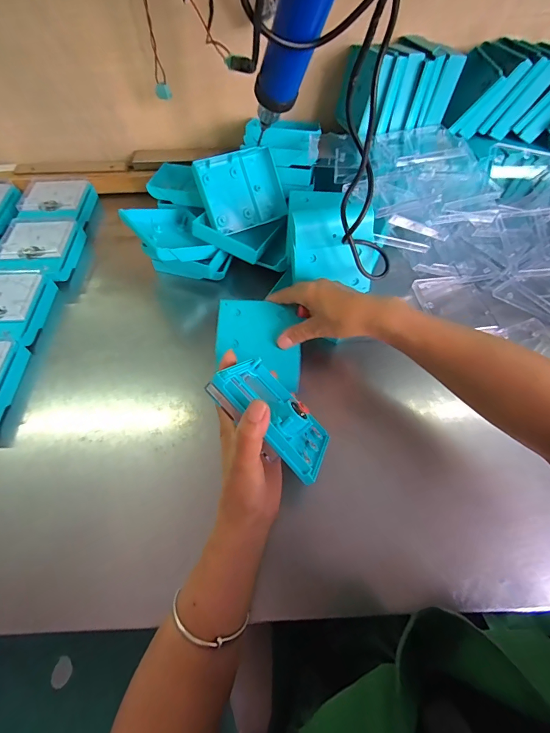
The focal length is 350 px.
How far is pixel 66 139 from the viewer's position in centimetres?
58.1

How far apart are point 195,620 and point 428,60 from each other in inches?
26.31

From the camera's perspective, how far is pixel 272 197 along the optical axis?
1.623 feet

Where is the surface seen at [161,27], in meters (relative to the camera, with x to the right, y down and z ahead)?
(-0.165, -0.494, 0.459)

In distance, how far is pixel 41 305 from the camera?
18.27 inches

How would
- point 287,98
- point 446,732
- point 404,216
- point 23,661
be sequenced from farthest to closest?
point 23,661
point 404,216
point 287,98
point 446,732

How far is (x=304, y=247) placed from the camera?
416 millimetres

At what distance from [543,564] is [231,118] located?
722 millimetres

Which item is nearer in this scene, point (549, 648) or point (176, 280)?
point (549, 648)

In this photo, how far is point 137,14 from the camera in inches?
17.93

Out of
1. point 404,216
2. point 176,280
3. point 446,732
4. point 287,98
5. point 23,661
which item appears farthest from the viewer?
point 23,661

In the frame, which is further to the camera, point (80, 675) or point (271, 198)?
point (80, 675)

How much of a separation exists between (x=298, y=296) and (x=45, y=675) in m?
1.12

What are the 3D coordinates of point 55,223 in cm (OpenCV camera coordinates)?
(-35.0, -23.0, 52.1)

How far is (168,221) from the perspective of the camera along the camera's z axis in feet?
1.67

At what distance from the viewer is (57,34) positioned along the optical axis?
47.2 cm

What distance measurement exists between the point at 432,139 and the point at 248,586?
1.980 ft

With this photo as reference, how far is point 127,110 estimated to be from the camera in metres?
0.54

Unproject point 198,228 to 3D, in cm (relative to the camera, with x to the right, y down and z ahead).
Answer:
(-10.9, -19.7, 46.9)

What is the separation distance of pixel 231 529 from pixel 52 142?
71.7 centimetres

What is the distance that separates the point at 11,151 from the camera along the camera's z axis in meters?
0.59

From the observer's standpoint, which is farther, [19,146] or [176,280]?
[19,146]

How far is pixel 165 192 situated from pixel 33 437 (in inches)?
15.22
